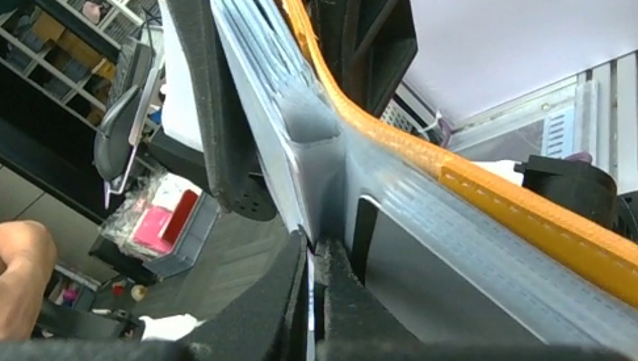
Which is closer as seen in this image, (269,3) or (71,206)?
(269,3)

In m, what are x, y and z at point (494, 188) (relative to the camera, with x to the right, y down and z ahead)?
(0.029, 0.001, 0.091)

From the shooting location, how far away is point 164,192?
3714 millimetres

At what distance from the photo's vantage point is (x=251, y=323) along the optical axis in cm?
8.6

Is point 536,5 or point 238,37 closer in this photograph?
point 238,37

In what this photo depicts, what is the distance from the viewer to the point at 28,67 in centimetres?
424.2

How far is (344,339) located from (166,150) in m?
0.415

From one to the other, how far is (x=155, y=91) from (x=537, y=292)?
0.566 metres

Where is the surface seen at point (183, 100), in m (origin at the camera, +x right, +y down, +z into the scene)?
(-0.102, -0.061, 0.430)

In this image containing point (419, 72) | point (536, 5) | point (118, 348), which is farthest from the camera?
point (419, 72)

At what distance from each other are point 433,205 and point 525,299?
21mm

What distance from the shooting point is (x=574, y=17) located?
627mm

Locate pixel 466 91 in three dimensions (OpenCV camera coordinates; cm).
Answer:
(20.3, -12.3, 76.6)

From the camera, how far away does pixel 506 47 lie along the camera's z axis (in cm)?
68.9

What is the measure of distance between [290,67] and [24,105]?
181.39 inches

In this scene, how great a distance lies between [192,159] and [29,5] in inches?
175.00

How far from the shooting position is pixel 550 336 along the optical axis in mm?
88

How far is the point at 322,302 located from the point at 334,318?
0.034 feet

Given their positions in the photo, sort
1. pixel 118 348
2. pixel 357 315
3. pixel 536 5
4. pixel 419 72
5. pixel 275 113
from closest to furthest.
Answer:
pixel 118 348 → pixel 357 315 → pixel 275 113 → pixel 536 5 → pixel 419 72

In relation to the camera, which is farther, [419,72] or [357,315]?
[419,72]

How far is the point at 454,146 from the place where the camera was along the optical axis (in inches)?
30.79

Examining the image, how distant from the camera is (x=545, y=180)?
41.0cm

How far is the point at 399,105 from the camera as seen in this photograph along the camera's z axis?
2.574ft
